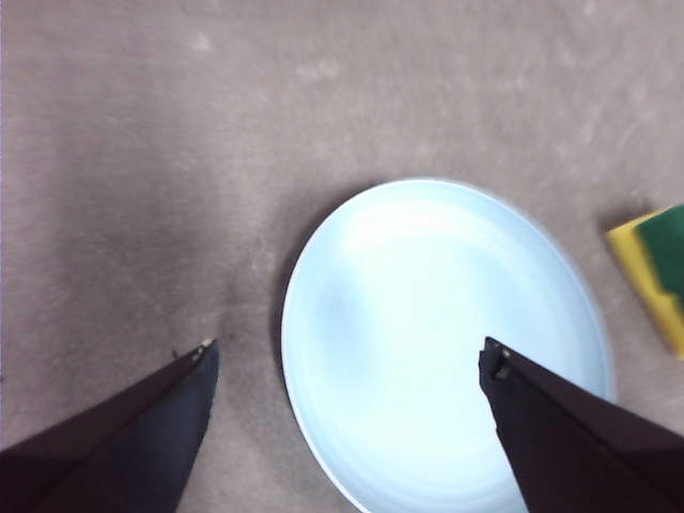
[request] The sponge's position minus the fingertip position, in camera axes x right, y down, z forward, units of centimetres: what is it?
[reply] 22.1, -3.6, 23.1
